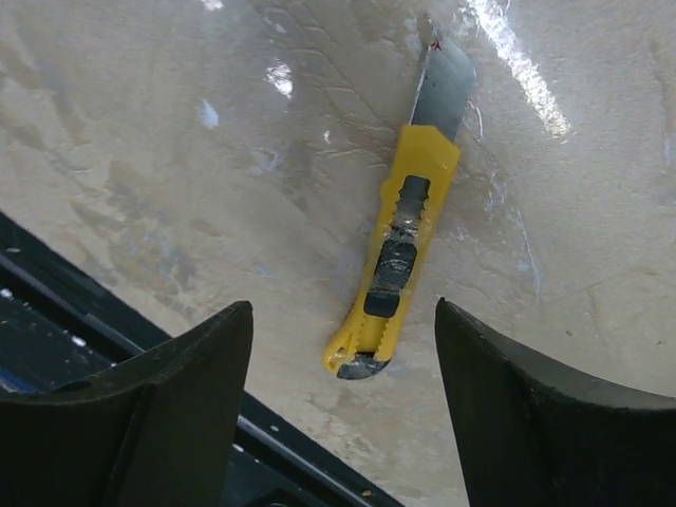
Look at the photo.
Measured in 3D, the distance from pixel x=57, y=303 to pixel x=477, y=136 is 22.0 centimetres.
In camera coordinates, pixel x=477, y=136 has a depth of 15.2 centimetres.
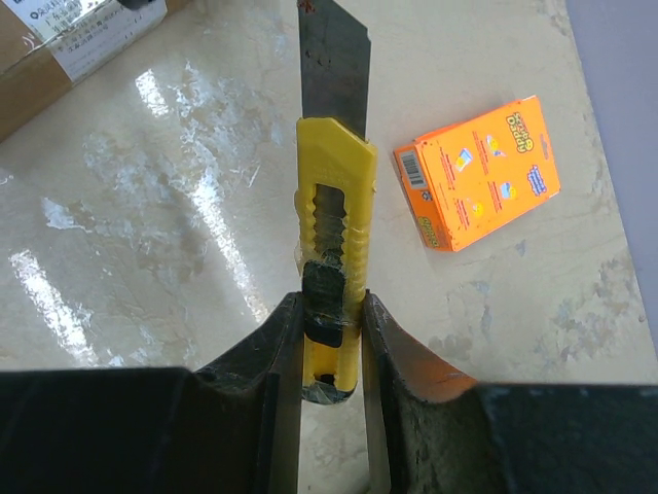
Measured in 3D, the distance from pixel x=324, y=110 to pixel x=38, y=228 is 26.3 centimetres.
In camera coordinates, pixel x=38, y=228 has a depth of 27.2 centimetres.
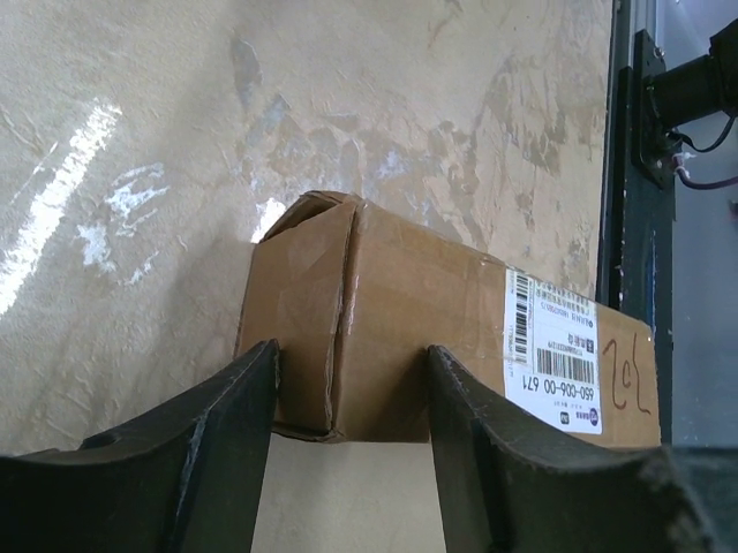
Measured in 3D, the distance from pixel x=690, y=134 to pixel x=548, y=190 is 33.7 centimetres.
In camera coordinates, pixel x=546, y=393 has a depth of 18.6 centimetres.
